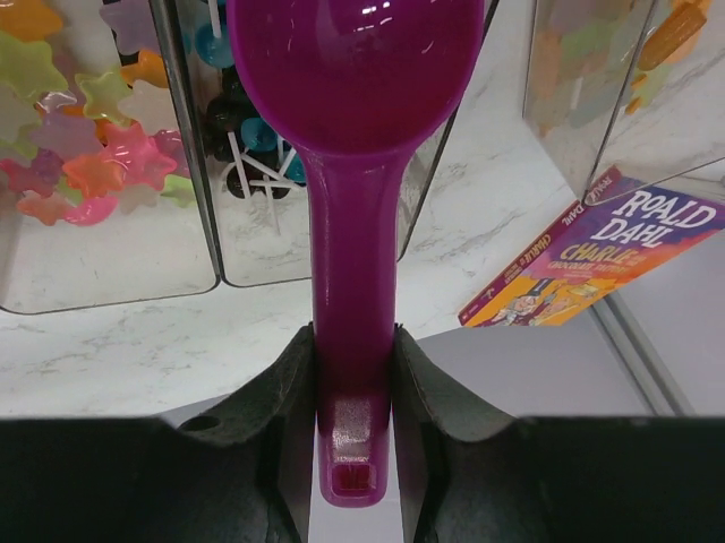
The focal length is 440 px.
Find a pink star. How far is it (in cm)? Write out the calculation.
Location: (131, 147)
Edge pixels: (106, 127), (163, 186)
Size in pixels = √((163 - 106)² + (186 - 127)²) = 82 px
Physical size ≈ 3.1 cm
Distance = focal length · physical size / size in pixels = 440 · 3.1 / 82 = 16.6 cm
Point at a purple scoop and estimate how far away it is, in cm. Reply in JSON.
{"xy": [356, 79], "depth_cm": 8.2}
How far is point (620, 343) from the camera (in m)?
0.494
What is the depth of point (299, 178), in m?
0.215
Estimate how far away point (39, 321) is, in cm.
27.1
